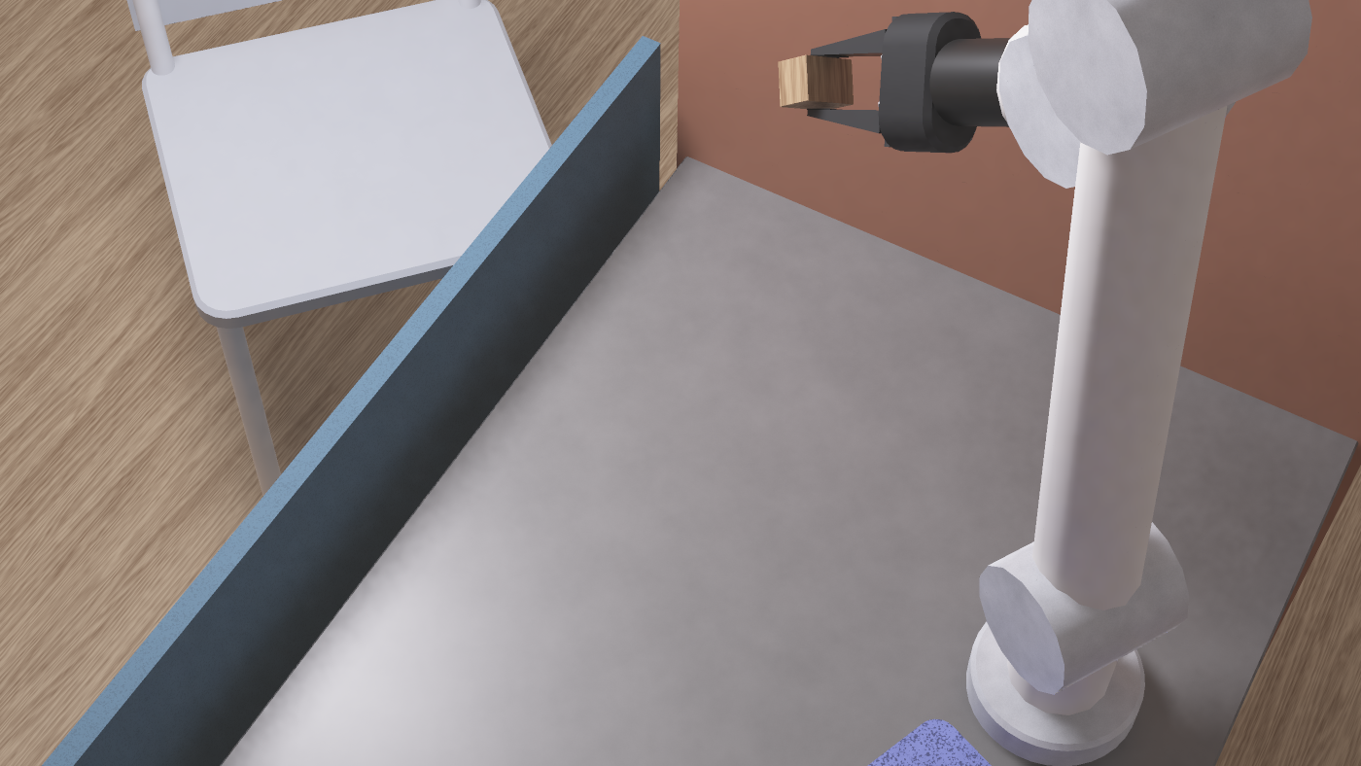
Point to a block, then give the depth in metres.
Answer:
[816,83], 1.564 metres

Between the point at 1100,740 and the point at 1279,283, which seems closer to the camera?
the point at 1100,740

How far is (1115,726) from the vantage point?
160.0 centimetres

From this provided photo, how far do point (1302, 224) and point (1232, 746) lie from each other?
97.4 centimetres

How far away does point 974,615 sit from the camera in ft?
5.571

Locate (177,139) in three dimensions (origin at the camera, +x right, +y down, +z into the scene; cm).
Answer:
(-58.7, -28.4, 237.4)

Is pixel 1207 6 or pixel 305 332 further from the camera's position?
pixel 305 332

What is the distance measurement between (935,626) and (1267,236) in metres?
0.424

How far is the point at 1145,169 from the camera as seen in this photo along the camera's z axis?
1.176 metres

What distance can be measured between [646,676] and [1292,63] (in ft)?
2.496

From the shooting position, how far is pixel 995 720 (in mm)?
1606

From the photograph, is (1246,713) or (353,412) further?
(1246,713)

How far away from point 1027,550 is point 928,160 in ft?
1.472

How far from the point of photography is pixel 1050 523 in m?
1.444

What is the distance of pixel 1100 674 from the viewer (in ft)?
5.122

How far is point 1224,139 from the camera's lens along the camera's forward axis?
163.4cm

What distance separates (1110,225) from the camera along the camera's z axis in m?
1.217

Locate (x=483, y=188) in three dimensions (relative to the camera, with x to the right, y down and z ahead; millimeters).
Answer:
(-226, -224, 2336)
